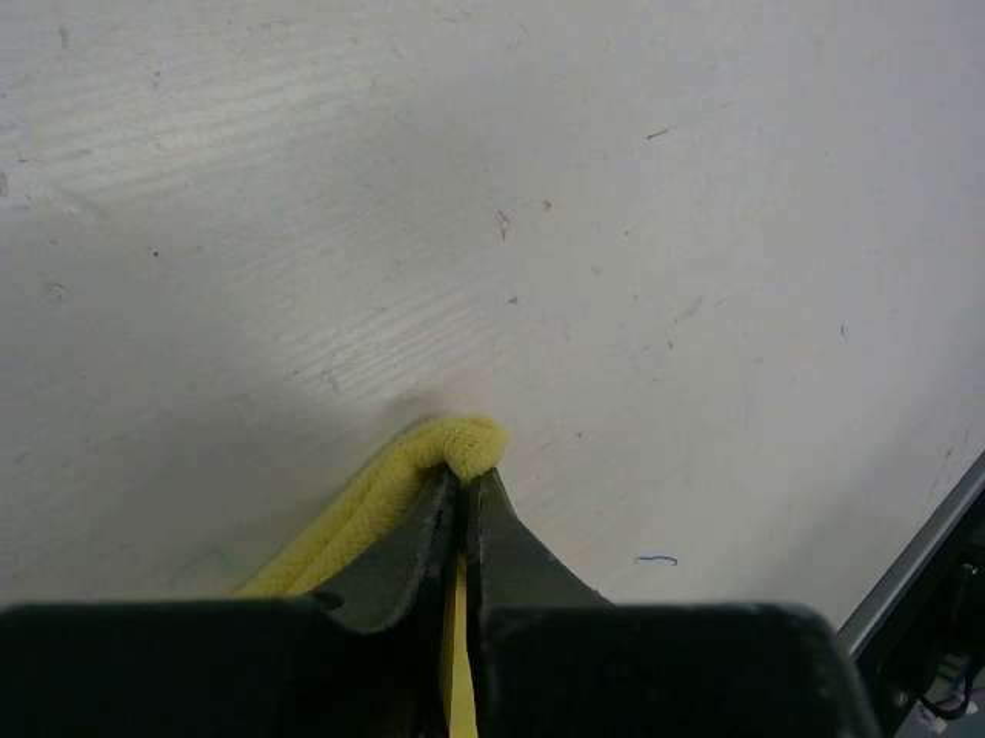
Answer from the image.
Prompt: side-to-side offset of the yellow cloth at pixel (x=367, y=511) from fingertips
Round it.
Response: 1 inch left

